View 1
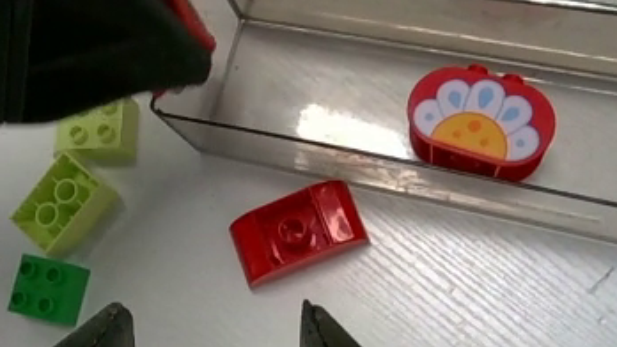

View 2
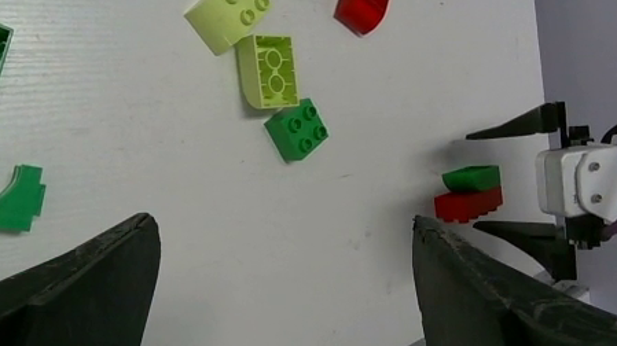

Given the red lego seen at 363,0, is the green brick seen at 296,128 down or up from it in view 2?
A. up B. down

B

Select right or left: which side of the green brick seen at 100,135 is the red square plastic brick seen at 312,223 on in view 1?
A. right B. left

A

